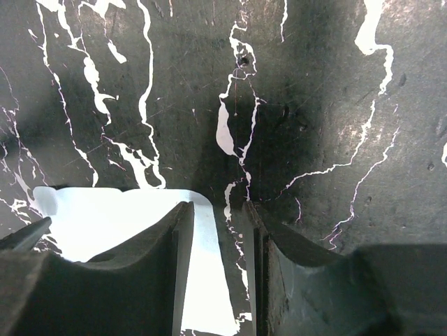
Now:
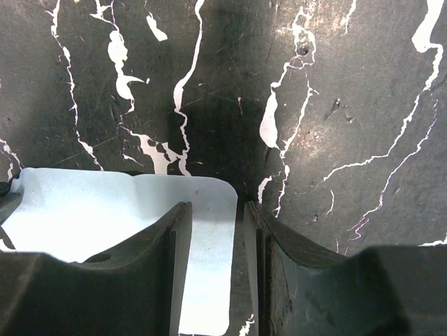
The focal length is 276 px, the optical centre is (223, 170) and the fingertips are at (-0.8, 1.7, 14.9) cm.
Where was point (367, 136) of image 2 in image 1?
[325, 144]
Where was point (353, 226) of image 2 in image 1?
[326, 236]
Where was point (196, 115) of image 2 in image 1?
[160, 125]
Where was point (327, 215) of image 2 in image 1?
[297, 224]
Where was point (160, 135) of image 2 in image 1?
[134, 143]
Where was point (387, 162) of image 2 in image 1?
[352, 170]
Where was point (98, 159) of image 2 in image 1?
[92, 163]
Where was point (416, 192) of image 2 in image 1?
[391, 204]
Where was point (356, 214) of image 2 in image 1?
[327, 224]
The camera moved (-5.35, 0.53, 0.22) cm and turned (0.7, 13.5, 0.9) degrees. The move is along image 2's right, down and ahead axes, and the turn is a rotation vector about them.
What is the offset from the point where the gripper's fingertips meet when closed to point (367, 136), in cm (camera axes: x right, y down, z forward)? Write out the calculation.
Match in image 1: (325, 144)
Lens distortion: small
Without the rotation = (325, 144) rotated by (-0.7, -13.5, -0.9) degrees = (255, 148)
Parallax in x = 255 − 367 = -112 px
Pixels from centre = 255 − 223 = 32 px
Depth = (focal length × move right − pixels from centre × move ahead) ÷ parallax = (276 × (-5.35) − 32 × 0.22) ÷ (-112) = (-1476.6 − 7.04) ÷ (-112) = -1483.64 ÷ (-112) = 13.2 cm
Right of the camera = (x − centre x) × depth ÷ focal length = (367 − 223) × 13.2 ÷ 276 = 6.9 cm
Down from the camera = (y − centre y) × depth ÷ focal length = (136 − 170) × 13.2 ÷ 276 = -1.6 cm
Offset = (right, down, depth) − fingertips = (6.9, -1.6, 13.2) − (-0.8, 1.7, 14.9) = (7.7, -3.3, -1.7) cm
Between the fingers? no
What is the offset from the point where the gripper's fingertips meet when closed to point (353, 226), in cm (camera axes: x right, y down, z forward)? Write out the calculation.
Match in image 1: (326, 236)
Lens distortion: small
Without the rotation = (326, 236) rotated by (-0.7, -13.5, -0.9) degrees = (258, 235)
Parallax in x = 258 − 353 = -95 px
Pixels from centre = 258 − 223 = 35 px
Depth = (focal length × move right − pixels from centre × move ahead) ÷ parallax = (276 × (-5.35) − 35 × 0.22) ÷ (-95) = (-1476.6 − 7.7) ÷ (-95) = -1484.3 ÷ (-95) = 15.6 cm
Right of the camera = (x − centre x) × depth ÷ focal length = (353 − 223) × 15.6 ÷ 276 = 7.3 cm
Down from the camera = (y − centre y) × depth ÷ focal length = (226 − 170) × 15.6 ÷ 276 = 3.2 cm
Offset = (right, down, depth) − fingertips = (7.3, 3.2, 15.6) − (-0.8, 1.7, 14.9) = (8.1, 1.5, 0.7) cm
Between the fingers? no
